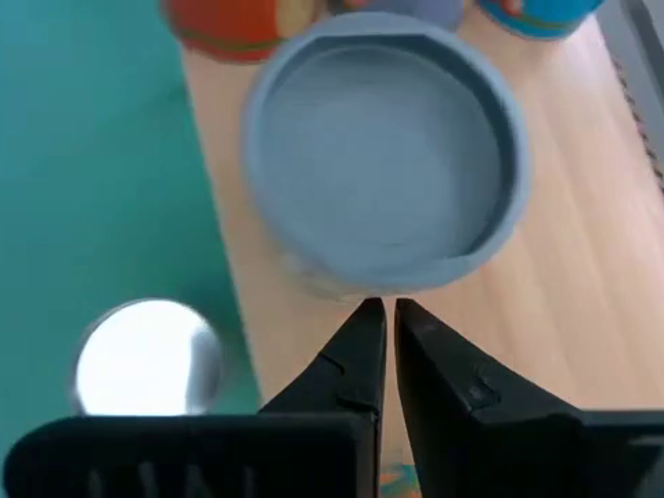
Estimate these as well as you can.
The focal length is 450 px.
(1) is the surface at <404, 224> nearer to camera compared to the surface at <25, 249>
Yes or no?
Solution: Yes.
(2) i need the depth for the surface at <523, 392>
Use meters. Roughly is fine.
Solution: 0.06 m from the camera.
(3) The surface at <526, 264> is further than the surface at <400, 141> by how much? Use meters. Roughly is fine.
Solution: 0.08 m farther.
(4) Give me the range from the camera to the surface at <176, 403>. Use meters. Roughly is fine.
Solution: Estimated at 0.21 m.
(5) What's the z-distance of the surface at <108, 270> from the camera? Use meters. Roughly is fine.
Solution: I'd say 0.31 m.
